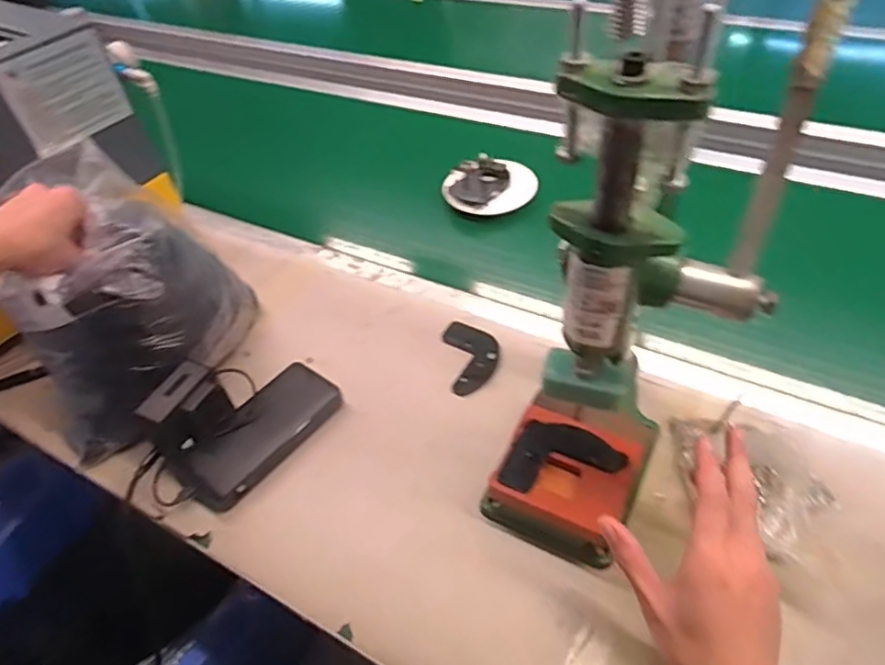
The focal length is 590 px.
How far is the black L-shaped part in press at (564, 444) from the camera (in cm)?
50.9
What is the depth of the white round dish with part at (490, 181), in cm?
83.9
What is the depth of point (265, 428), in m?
0.580
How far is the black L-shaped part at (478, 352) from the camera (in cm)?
65.0
